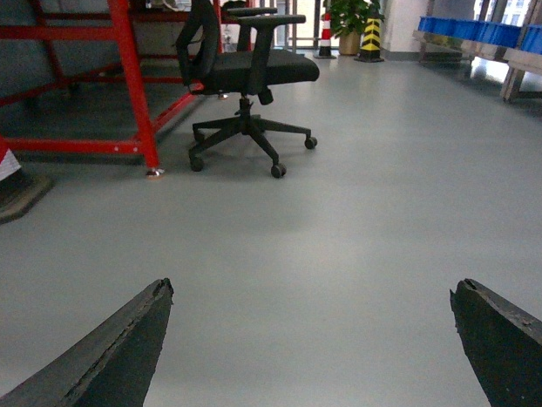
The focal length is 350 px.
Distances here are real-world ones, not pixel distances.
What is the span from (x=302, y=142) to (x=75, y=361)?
6.012 feet

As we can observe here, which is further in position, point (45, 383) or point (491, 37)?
point (491, 37)

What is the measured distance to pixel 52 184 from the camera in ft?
4.784

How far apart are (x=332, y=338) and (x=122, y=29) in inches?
46.99

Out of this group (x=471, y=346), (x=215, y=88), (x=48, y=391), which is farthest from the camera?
(x=215, y=88)

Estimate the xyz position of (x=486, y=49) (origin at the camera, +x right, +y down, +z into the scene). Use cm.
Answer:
(161.2, -115.5, 259.0)

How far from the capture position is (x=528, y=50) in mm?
2161

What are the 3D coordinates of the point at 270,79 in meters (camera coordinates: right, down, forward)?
(-0.001, -0.490, 1.395)

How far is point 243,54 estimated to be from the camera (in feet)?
5.314

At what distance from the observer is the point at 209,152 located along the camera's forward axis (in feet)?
5.734

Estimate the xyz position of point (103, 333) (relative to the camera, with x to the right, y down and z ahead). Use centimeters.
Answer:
(-3.7, 2.9, 7.8)

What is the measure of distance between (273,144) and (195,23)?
696 millimetres

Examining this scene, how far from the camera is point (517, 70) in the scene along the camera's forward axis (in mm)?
2419

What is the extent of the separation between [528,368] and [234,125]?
5.359 feet

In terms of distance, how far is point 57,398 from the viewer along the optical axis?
0.062 metres

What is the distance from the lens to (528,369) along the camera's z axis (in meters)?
0.071

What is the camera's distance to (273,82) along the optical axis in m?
1.399

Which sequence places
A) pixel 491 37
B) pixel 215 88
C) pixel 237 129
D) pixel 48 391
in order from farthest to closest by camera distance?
pixel 491 37
pixel 237 129
pixel 215 88
pixel 48 391

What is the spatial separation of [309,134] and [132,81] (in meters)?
0.852

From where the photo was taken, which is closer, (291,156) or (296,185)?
(296,185)

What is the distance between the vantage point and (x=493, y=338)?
0.264 feet

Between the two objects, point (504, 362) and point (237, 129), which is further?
point (237, 129)

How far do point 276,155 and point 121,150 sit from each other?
64.4cm
